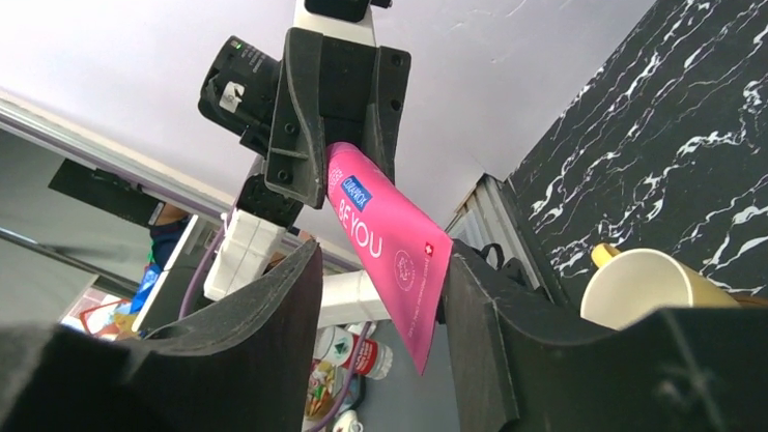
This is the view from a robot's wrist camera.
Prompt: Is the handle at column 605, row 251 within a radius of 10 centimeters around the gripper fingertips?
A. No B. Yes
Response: A.

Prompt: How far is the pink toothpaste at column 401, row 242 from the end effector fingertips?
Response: 0.6 centimeters.

